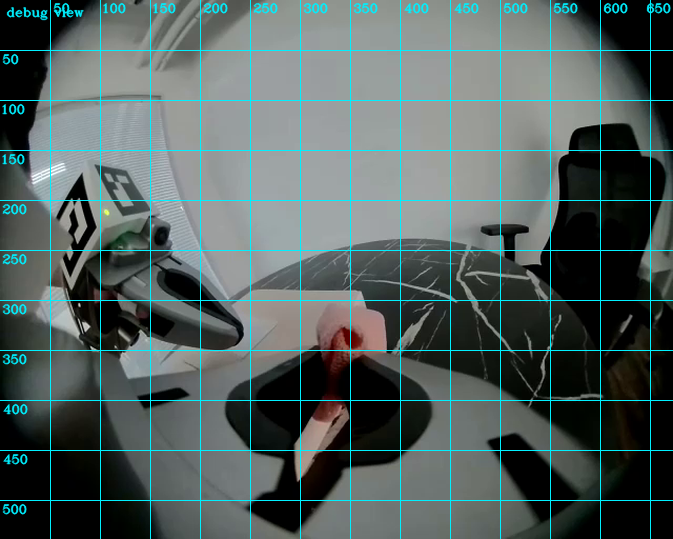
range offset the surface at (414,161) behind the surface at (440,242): 22 cm
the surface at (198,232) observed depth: 90 cm
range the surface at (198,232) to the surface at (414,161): 138 cm
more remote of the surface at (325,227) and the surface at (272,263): the surface at (272,263)
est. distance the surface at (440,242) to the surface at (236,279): 131 cm
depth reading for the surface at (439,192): 60 cm
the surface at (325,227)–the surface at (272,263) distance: 52 cm
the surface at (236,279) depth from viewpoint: 113 cm
